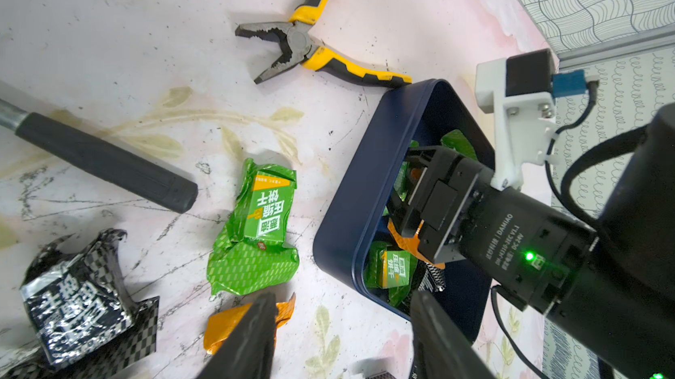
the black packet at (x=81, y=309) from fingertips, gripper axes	left: 12.3 cm; down: 3.1 cm; forward: 2.1 cm
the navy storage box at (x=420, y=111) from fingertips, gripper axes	right: 6.2 cm; up: 1.7 cm; forward: 15.1 cm
